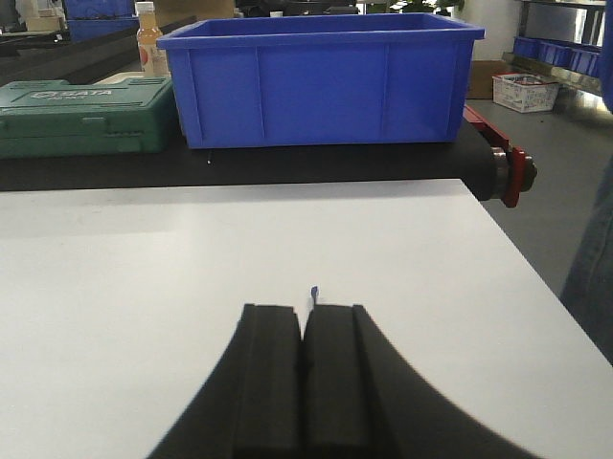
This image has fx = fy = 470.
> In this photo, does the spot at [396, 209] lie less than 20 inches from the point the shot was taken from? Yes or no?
no
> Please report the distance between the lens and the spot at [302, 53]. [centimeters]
69.7
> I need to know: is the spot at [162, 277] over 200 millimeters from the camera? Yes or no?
yes
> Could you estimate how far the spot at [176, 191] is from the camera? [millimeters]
724
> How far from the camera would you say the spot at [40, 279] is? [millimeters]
518
